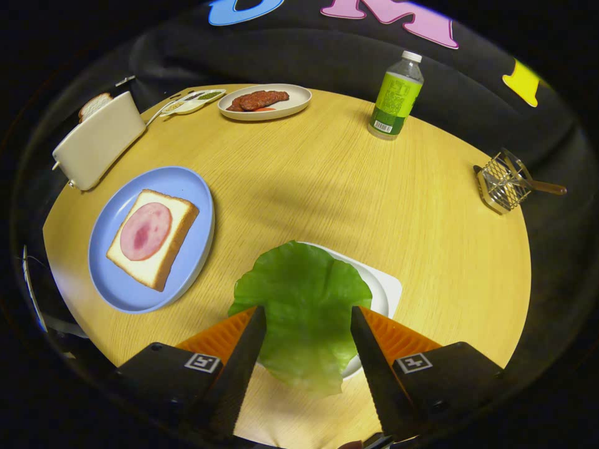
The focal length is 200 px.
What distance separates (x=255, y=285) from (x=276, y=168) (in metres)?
0.19

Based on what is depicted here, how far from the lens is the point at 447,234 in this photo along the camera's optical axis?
0.708 ft

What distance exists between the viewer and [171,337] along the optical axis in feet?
0.52

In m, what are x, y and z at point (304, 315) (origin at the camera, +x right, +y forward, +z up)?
(0.003, 0.141, -0.079)

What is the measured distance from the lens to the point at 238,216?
234mm

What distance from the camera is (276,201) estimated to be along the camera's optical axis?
0.800 feet

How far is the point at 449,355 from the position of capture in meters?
0.05

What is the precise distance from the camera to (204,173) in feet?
0.89

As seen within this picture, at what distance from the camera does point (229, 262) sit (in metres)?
0.20

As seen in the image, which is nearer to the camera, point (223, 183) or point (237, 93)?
point (223, 183)

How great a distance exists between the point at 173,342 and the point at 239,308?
0.12 m

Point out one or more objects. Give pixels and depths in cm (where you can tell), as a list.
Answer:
- white tray (386, 290): 18.0 cm
- wooden-handled utensil (545, 186)
- lettuce leaf (301, 306): 14.5 cm
- spoon (162, 111)
- small sauce dish (198, 101): 39.6 cm
- round wooden tabletop (332, 181): 25.9 cm

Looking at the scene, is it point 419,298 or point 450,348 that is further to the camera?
point 419,298

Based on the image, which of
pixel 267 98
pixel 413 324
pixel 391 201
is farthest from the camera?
pixel 267 98

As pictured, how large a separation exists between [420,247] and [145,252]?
308mm

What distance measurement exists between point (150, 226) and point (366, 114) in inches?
17.61

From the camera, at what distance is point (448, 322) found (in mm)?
158

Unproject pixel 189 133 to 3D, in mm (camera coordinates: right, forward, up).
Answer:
(-228, 336, 216)
